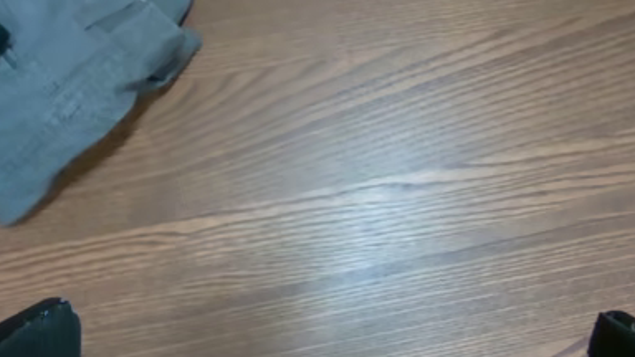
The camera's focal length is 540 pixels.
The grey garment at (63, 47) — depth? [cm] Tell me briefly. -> It's roughly 39.6 cm from the lens.
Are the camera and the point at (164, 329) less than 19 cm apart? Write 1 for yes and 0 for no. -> 0
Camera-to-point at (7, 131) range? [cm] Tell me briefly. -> Estimated at 39.0 cm.
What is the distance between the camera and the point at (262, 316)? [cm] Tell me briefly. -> It's about 44.5 cm away.
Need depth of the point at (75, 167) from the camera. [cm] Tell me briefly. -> Estimated at 46.8 cm.
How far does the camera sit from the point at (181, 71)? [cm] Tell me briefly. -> Looks like 48.8 cm.
